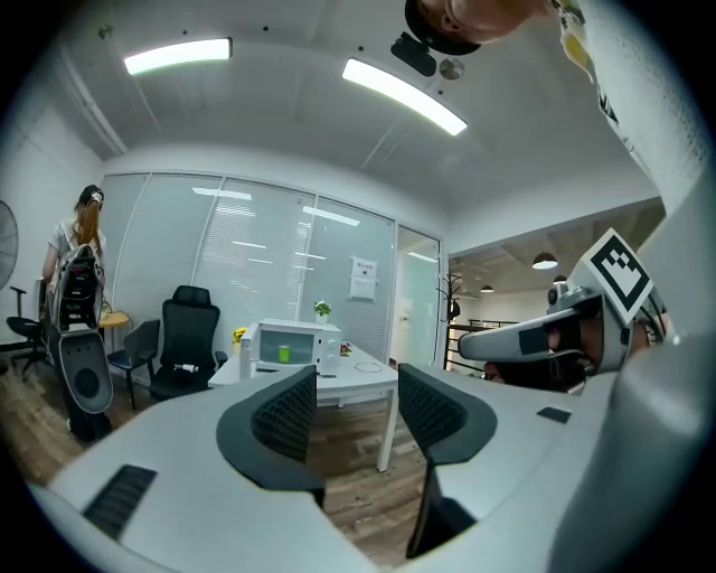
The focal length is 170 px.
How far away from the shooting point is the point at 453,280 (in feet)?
8.359

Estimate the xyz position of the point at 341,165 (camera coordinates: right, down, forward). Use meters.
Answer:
(-0.250, -1.722, 2.131)

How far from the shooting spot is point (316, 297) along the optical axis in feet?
6.003

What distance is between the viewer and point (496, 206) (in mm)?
1995

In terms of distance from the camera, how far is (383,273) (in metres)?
2.209

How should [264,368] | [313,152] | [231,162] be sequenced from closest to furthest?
[264,368] < [231,162] < [313,152]

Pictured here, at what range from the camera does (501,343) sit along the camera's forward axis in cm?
10.6

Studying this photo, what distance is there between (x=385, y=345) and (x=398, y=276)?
3.131 feet

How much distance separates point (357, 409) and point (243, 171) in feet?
10.238

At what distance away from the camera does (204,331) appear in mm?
1196

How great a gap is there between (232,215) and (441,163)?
3.344 meters

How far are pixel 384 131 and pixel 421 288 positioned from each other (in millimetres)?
2511

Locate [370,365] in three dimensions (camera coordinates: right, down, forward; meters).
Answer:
(0.083, 0.578, 1.138)

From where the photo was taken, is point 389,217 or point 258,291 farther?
point 389,217

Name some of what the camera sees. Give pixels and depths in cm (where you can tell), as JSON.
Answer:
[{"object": "cup", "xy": [283, 354], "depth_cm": 85.1}, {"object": "distant microwave", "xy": [299, 331], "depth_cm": 86.9}, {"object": "person", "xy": [74, 241]}]

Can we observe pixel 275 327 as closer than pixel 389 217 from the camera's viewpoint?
Yes

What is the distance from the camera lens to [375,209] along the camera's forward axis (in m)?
2.250

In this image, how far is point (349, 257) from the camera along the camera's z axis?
203.9 cm
